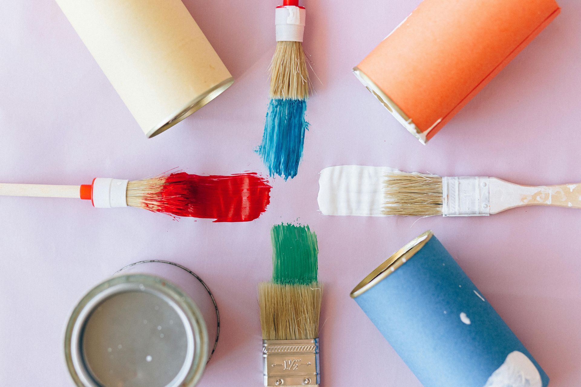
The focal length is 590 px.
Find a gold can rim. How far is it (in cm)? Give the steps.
Pixel: (190, 108)
Endpoints: (147, 137), (233, 79)
Apparent size = sqrt((233 - 147)^2 + (137 - 79)^2) = 104 px
Real size ≈ 6.8 cm
Depth = focal length * real size / apparent size = 590 * 6.8 / 104 = 38.6 cm
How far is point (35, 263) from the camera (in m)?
0.42
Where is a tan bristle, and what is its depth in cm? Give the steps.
Pixel: (289, 311)
Endpoints: (260, 310), (320, 311)
Apparent size = sqrt((320 - 260)^2 + (311 - 310)^2) = 60 px
Real size ≈ 4.1 cm
Depth = focal length * real size / apparent size = 590 * 4.1 / 60 = 40.3 cm
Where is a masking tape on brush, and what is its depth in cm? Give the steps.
Pixel: (290, 23)
Endpoints: (289, 41), (291, 5)
Apparent size = sqrt((291 - 289)^2 + (41 - 5)^2) = 36 px
Real size ≈ 2.4 cm
Depth = focal length * real size / apparent size = 590 * 2.4 / 36 = 39.3 cm
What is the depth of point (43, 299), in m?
0.42
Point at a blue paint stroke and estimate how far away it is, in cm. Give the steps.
Pixel: (283, 137)
Endpoints: (279, 175), (289, 99)
Apparent size = sqrt((289 - 279)^2 + (175 - 99)^2) = 77 px
Real size ≈ 5.5 cm
Depth = focal length * real size / apparent size = 590 * 5.5 / 77 = 42.1 cm
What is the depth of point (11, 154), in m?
0.42
